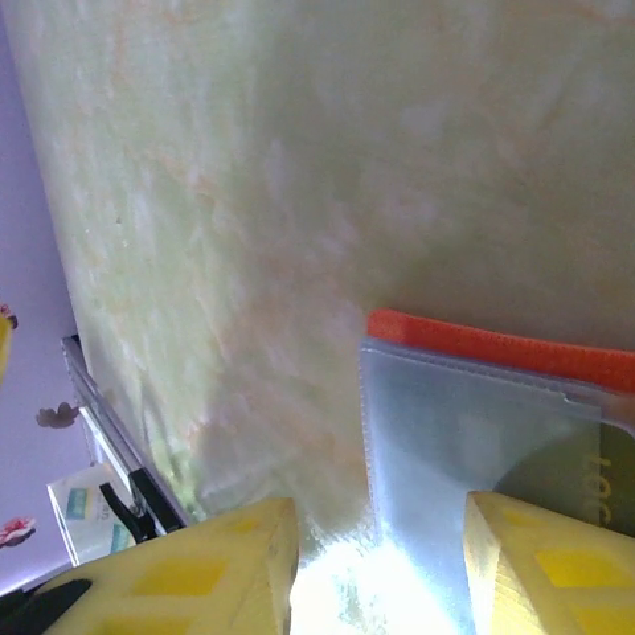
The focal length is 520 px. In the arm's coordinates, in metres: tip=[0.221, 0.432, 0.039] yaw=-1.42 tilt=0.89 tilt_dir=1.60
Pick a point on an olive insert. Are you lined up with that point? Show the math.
Olive insert: at (581, 471)
Going straight down, the gripper lands at: (457, 474)
Offset right in the image: about 0.025 m
Offset up in the image: about 0.014 m
Image right, in the arm's axes = (cos(yaw), sin(yaw)) = (cos(-1.42), sin(-1.42)) = (0.150, -0.989)
Image up, in the arm's axes = (-sin(yaw), cos(yaw)) = (0.989, 0.150)
Move = offset right * image right + offset up * image up = 0.025 * (0.150, -0.989) + 0.014 * (0.989, 0.150) = (0.018, -0.023) m
Goal = tip + move = (0.221, 0.432) + (0.018, -0.023) = (0.239, 0.409) m
Distance to move = sqrt(0.018^2 + (-0.023)^2) = 0.029 m
Lined up (within 0.02 m)? 0.029 >= 0.02, so no
